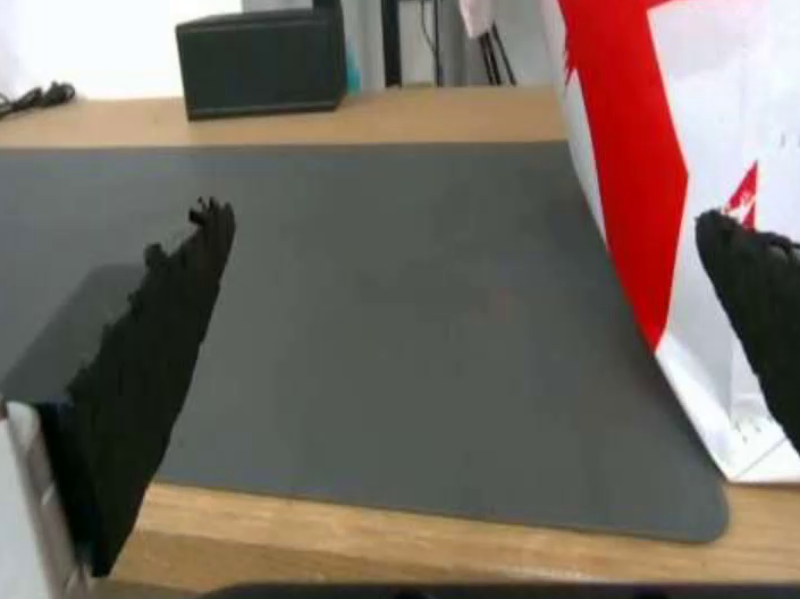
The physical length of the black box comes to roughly 21.4 cm.
